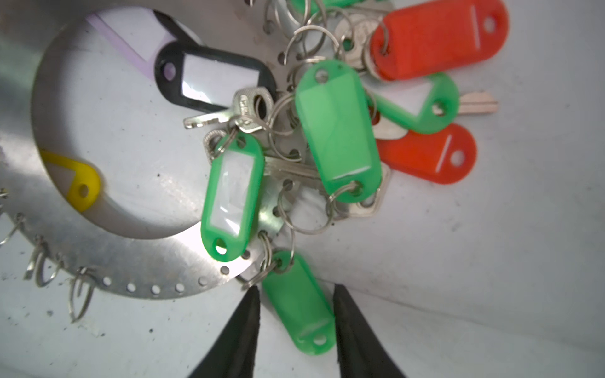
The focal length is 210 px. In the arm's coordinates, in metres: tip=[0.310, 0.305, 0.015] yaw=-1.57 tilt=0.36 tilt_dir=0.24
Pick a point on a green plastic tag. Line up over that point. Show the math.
Green plastic tag: pixel (331, 100)
Going straight down, the gripper lands at: (292, 299)
Error right in the picture ~ 0.014 m
Error up in the picture ~ 0.078 m
Picture right, in the arm's axes = (cos(yaw), sin(yaw)) = (cos(-1.57), sin(-1.57)) = (0.001, -1.000)
Picture up, in the arm's axes = (-sin(yaw), cos(yaw)) = (1.000, 0.001)
Move = error right * picture right + error up * picture up = 0.014 * (0.001, -1.000) + 0.078 * (1.000, 0.001) = (0.078, -0.014) m
New position = tip + move = (0.310, 0.305) + (0.078, -0.014) = (0.388, 0.291) m
Distance to move = sqrt(0.078**2 + (-0.014)**2) = 0.079 m
Lined up already (within 0.02 m)? 0.079 >= 0.02, so no
